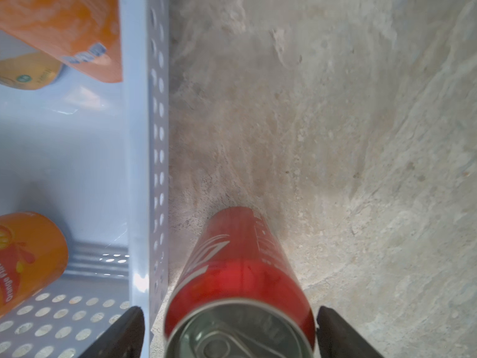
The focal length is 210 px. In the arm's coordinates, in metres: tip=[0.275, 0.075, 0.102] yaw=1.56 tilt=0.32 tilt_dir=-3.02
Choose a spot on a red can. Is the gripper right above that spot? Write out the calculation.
Red can: at (239, 301)
Going straight down, the gripper lands at: (230, 317)
Offset right in the picture ≈ 0.004 m
Offset up in the picture ≈ 0.021 m
Picture right, in the arm's axes = (cos(yaw), sin(yaw)) = (cos(1.56), sin(1.56)) = (0.011, 1.000)
Picture up, in the arm's axes = (-sin(yaw), cos(yaw)) = (-1.000, 0.011)
Move = offset right * picture right + offset up * picture up = 0.004 * (0.011, 1.000) + 0.021 * (-1.000, 0.011) = (-0.021, 0.004) m
New position = tip + move = (0.275, 0.075) + (-0.021, 0.004) = (0.254, 0.079) m
Length of the move = sqrt((-0.021)^2 + 0.004^2) = 0.021 m
Lined up (within 0.02 m)? 0.021 >= 0.02, so no
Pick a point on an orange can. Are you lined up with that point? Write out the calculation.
Orange can: at (4, 255)
Going straight down, the gripper lands at: (230, 317)
Offset right in the picture ≈ -0.152 m
Offset up in the picture ≈ 0.008 m
Picture right, in the arm's axes = (cos(yaw), sin(yaw)) = (cos(1.56), sin(1.56)) = (0.011, 1.000)
Picture up, in the arm's axes = (-sin(yaw), cos(yaw)) = (-1.000, 0.011)
Move = offset right * picture right + offset up * picture up = -0.152 * (0.011, 1.000) + 0.008 * (-1.000, 0.011) = (-0.010, -0.152) m
New position = tip + move = (0.275, 0.075) + (-0.010, -0.152) = (0.265, -0.077) m
Length of the move = sqrt((-0.010)^2 + (-0.152)^2) = 0.152 m
Lined up (within 0.02 m)? 0.152 >= 0.02, so no
